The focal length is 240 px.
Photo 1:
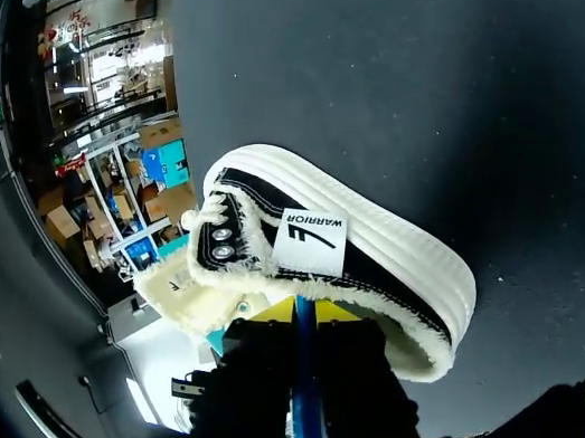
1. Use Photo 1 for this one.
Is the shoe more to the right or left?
right
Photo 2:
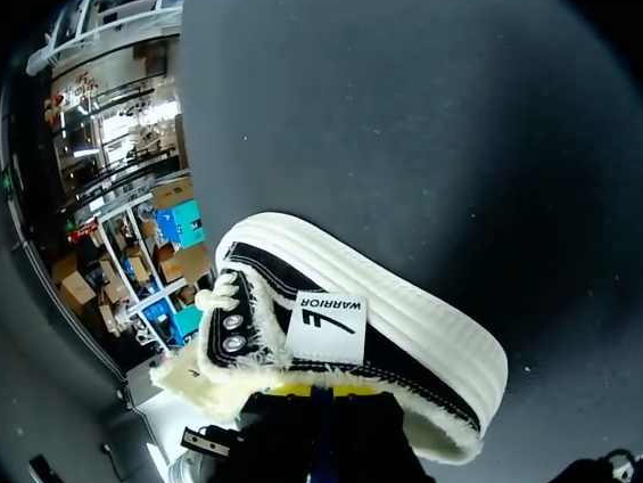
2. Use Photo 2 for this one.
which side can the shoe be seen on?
right
